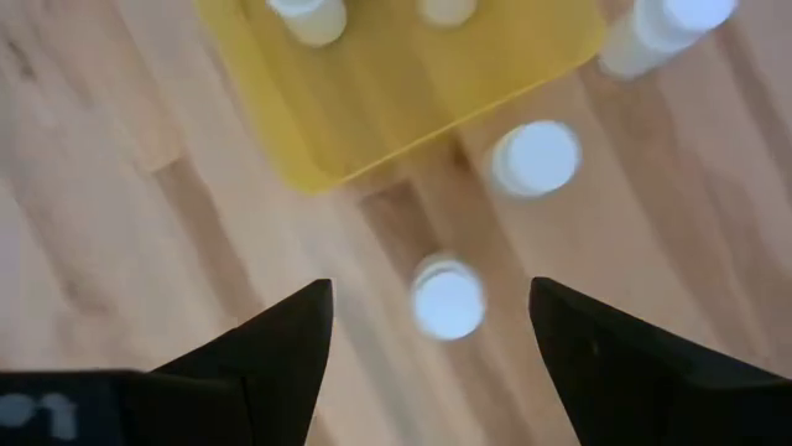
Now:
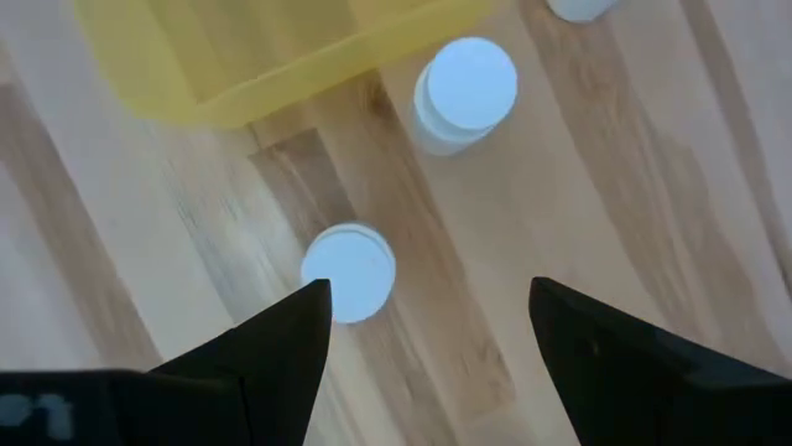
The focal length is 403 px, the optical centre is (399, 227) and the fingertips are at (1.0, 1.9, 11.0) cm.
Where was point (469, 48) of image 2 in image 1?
[537, 134]
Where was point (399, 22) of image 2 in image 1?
[484, 114]
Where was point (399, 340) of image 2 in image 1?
[479, 352]
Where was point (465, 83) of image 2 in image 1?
[536, 158]
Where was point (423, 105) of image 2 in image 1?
[501, 169]
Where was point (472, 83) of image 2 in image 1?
[541, 158]
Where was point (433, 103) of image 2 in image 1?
[510, 169]
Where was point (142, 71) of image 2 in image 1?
[286, 151]
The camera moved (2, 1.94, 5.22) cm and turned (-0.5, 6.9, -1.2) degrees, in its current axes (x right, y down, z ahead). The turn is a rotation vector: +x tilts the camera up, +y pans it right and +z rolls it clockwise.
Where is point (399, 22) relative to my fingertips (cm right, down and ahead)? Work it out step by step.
Same point in image 1: (484, 114)
Lens distortion: small
With the camera's turn undone = (484, 114) rotated by (0.5, -6.9, 1.2) degrees = (437, 114)
Parallax in y = 114 - 22 = 92 px
Pixels from centre = 114 - 227 = -113 px
Depth = (focal length * move down - pixels from centre * move ahead) / parallax = (403 * 1.94 - (-113) * 5.22) / 92 = (781.82 - (-589.86)) / 92 = 1371.68 / 92 = 14.9 cm
Right of the camera = (x - centre x) * depth / focal length = (399 - 399) * 14.9 / 403 = 0.0 cm
Down from the camera = (y - centre y) * depth / focal length = (22 - 227) * 14.9 / 403 = -7.6 cm
Offset = (right, down, depth) - fingertips = (0.0, -7.6, 14.9) - (1.0, 1.9, 11.0) = (-1.0, -9.5, 3.9) cm
Would closing now pinch that exact spot? no
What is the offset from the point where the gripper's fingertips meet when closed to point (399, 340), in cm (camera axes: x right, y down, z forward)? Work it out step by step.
Same point in image 1: (479, 352)
Lens distortion: small
With the camera's turn undone = (479, 352) rotated by (0.5, -6.9, 1.2) degrees = (427, 347)
Parallax in x = 427 - 399 = 28 px
Pixels from centre = 427 - 399 = 28 px
Depth = (focal length * move right - pixels from centre * move ahead) / parallax = (403 * 2 - 28 * 5.22) / 28 = (806 - 146.16) / 28 = 659.84 / 28 = 23.6 cm
Right of the camera = (x - centre x) * depth / focal length = (399 - 399) * 23.6 / 403 = 0.0 cm
Down from the camera = (y - centre y) * depth / focal length = (340 - 227) * 23.6 / 403 = 6.6 cm
Offset = (right, down, depth) - fingertips = (0.0, 6.6, 23.6) - (1.0, 1.9, 11.0) = (-1.0, 4.7, 12.6) cm
Would closing now pinch that exact spot? no
